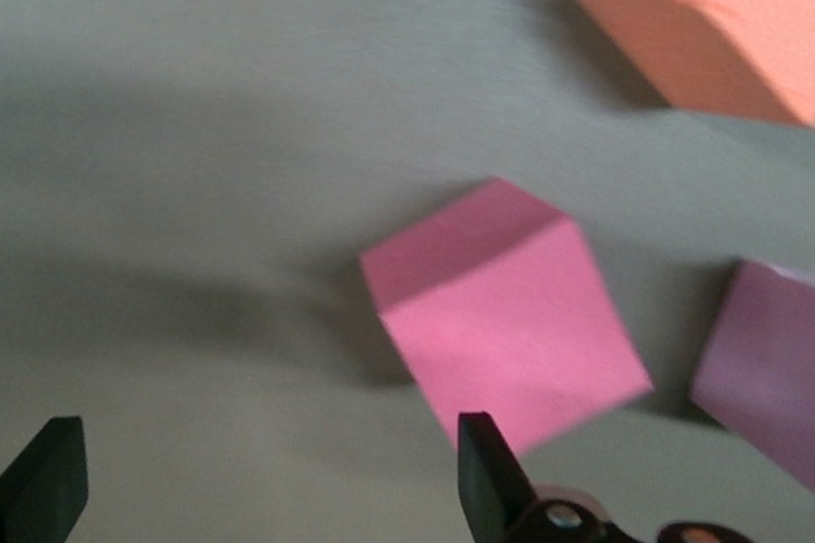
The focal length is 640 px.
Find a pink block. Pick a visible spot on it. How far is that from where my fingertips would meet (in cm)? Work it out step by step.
Where the fingertips would meet: at (273, 422), depth: about 16.4 cm
Pink block: at (495, 308), depth: about 17.4 cm
Forward = object depth - fingertip depth = 17.4 - 16.4 = 1.0 cm
Right of the fingertips: about 6.0 cm
Down from the fingertips: about -2.8 cm
Straight-line distance = sqrt(forward^2 + right^2 + down^2) = sqrt(1.0^2 + 6.0^2 + (-2.8)^2) = 6.7 cm
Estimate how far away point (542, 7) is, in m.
0.220
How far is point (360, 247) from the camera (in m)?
0.235
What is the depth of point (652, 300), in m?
0.241
